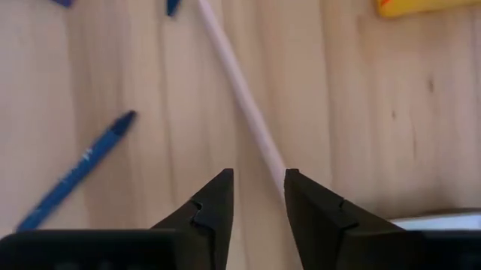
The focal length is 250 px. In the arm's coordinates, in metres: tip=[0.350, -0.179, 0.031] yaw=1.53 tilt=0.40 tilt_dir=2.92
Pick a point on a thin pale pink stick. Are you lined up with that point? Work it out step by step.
Thin pale pink stick: at (271, 154)
Spot straight below the gripper: (252, 170)
Error right in the image ≈ 0.012 m
Error up in the image ≈ 0.009 m
Image right, in the arm's axes = (cos(yaw), sin(yaw)) = (cos(1.53), sin(1.53)) = (0.041, 0.999)
Image up, in the arm's axes = (-sin(yaw), cos(yaw)) = (-0.999, 0.041)
Move = error right × image right + error up × image up = 0.012 × (0.041, 0.999) + 0.009 × (-0.999, 0.041) = (-0.008, 0.012) m
New position = tip + move = (0.350, -0.179) + (-0.008, 0.012) = (0.342, -0.167) m
Length of the move = √((-0.008)² + 0.012²) = 0.014 m
Lined up (within 0.02 m)? 0.014 < 0.02, so yes
